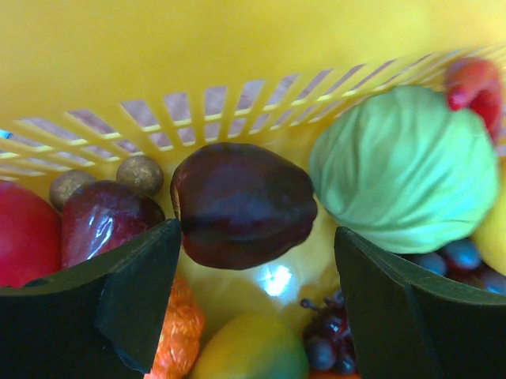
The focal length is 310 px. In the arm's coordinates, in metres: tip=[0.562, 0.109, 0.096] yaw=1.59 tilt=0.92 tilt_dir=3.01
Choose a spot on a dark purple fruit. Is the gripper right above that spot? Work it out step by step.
Dark purple fruit: at (245, 204)
Going straight down, the gripper lands at: (256, 230)
Gap right in the picture ~ -0.007 m
Gap up in the picture ~ 0.012 m
Picture right, in the arm's axes = (cos(yaw), sin(yaw)) = (cos(1.59), sin(1.59)) = (-0.019, 1.000)
Picture up, in the arm's axes = (-sin(yaw), cos(yaw)) = (-1.000, -0.019)
Move = gap right * picture right + gap up * picture up = -0.007 * (-0.019, 1.000) + 0.012 * (-1.000, -0.019) = (-0.012, -0.007) m
Goal = tip + move = (0.562, 0.109) + (-0.012, -0.007) = (0.550, 0.102) m
Length of the move = sqrt((-0.012)**2 + (-0.007)**2) = 0.014 m
Lined up (within 0.02 m)? 0.014 < 0.02, so yes
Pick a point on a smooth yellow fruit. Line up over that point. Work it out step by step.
Smooth yellow fruit: at (255, 347)
Going straight down, the gripper lands at: (256, 230)
Gap right in the picture ~ 0.006 m
Gap up in the picture ~ -0.066 m
Picture right, in the arm's axes = (cos(yaw), sin(yaw)) = (cos(1.59), sin(1.59)) = (-0.019, 1.000)
Picture up, in the arm's axes = (-sin(yaw), cos(yaw)) = (-1.000, -0.019)
Move = gap right * picture right + gap up * picture up = 0.006 * (-0.019, 1.000) + (-0.066) * (-1.000, -0.019) = (0.066, 0.007) m
Goal = tip + move = (0.562, 0.109) + (0.066, 0.007) = (0.628, 0.116) m
Length of the move = sqrt(0.066**2 + 0.007**2) = 0.066 m
Lined up before moving (within 0.02 m)? 0.066 >= 0.02, so no
